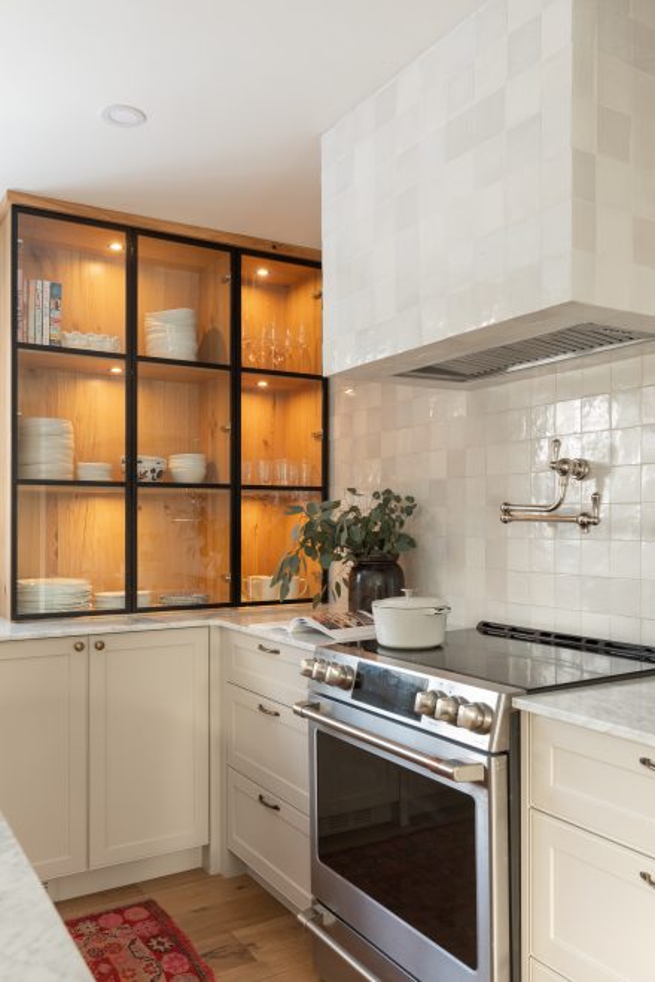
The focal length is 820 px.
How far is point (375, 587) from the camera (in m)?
2.82
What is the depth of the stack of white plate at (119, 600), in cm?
311.7
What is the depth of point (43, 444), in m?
3.04
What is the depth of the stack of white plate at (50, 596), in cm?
300.8
